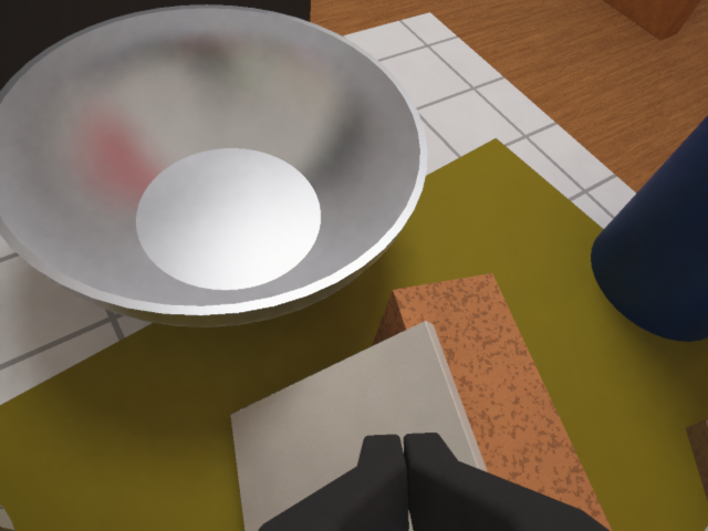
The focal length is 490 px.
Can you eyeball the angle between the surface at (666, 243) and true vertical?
0°.
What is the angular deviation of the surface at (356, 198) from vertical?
45°.
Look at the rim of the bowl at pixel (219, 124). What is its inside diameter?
19.3 centimetres.
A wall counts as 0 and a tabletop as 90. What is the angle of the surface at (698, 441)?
0°.
